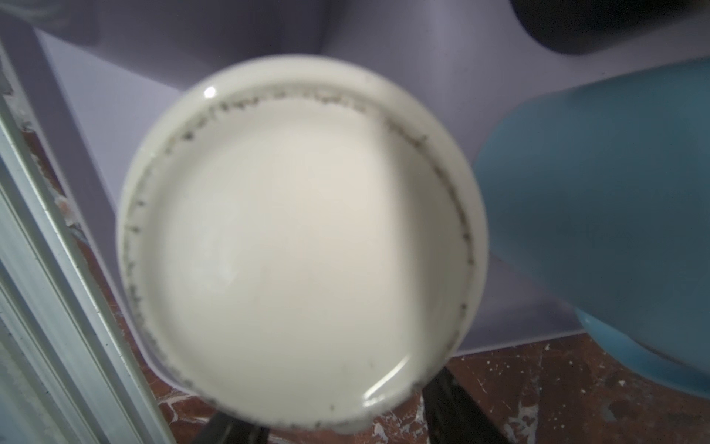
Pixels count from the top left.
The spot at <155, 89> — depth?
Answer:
0.115 m
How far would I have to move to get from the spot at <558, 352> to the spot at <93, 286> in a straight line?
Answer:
0.284 m
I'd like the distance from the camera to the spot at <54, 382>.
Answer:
0.157 m
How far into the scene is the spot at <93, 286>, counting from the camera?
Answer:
0.143 m
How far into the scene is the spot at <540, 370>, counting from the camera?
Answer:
0.162 m
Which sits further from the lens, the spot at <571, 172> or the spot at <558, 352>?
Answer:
the spot at <558, 352>
